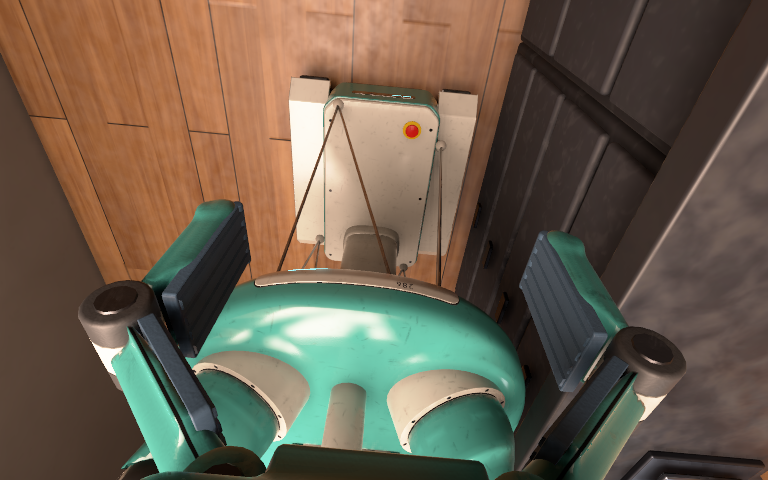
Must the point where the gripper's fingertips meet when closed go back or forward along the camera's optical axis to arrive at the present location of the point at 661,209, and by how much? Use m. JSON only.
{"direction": "forward", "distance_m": 0.229}

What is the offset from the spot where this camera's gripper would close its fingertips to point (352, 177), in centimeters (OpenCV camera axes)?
(-8.9, -17.5, 96.6)

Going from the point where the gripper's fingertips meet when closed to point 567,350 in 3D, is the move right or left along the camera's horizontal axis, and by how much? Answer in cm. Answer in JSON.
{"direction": "right", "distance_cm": 4.7}

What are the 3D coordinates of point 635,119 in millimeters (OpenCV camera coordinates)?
(324, -155, 511)

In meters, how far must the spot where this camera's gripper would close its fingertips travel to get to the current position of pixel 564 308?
0.058

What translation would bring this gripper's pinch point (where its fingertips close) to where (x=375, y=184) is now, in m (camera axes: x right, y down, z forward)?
(-0.025, -0.157, 0.976)

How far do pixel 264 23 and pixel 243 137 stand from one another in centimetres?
35.1

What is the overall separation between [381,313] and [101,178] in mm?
1379

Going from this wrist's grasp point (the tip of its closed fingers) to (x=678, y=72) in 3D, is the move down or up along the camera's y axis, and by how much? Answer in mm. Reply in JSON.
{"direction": "up", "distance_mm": 186}

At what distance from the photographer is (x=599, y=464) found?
77mm

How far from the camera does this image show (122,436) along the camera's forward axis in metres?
1.922

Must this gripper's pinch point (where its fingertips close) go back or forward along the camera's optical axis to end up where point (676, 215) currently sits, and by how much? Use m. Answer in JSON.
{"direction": "forward", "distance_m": 0.213}

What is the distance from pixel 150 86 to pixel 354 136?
0.678 m

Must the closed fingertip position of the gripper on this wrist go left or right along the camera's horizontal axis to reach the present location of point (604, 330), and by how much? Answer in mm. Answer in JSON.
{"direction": "right", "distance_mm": 51}

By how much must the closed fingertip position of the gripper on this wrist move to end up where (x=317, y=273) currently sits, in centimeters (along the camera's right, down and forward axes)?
(-8.9, 4.3, 38.4)

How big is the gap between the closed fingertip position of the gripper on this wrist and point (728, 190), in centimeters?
35.0

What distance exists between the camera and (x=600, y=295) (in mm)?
105

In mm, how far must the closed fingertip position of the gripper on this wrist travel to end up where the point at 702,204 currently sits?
342

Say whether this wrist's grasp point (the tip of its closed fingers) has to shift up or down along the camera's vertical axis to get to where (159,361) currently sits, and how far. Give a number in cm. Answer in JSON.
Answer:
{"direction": "down", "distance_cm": 2.3}

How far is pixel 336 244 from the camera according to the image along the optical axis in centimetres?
124.4
